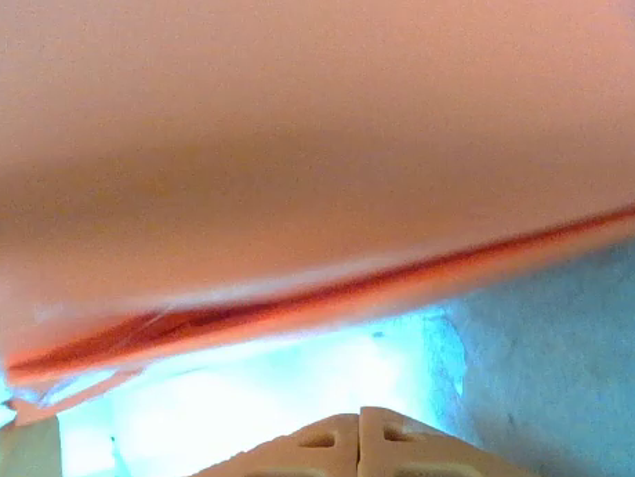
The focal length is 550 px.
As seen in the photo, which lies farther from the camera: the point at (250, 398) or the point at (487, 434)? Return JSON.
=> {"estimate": "point at (250, 398)"}
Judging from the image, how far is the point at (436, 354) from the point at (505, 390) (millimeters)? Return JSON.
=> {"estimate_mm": 16}
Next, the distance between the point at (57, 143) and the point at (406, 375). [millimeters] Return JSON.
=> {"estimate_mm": 78}
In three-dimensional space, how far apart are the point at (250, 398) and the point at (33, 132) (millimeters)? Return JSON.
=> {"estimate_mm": 161}
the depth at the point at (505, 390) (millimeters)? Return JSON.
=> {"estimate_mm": 81}
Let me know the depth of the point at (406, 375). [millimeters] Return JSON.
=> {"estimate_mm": 105}
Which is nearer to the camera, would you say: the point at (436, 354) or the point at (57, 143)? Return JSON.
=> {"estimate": "point at (57, 143)"}
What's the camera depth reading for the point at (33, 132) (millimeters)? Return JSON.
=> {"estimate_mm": 46}
